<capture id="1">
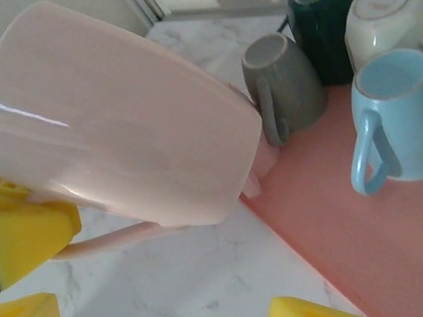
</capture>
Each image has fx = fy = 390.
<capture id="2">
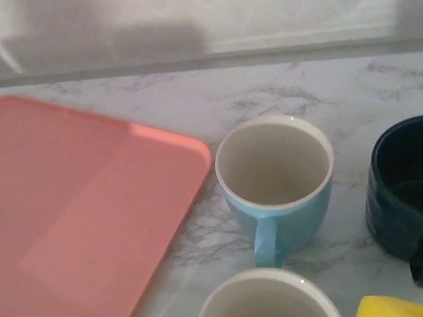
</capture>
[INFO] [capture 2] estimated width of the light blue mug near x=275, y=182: 7.6 centimeters
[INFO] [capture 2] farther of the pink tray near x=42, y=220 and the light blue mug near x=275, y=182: the pink tray
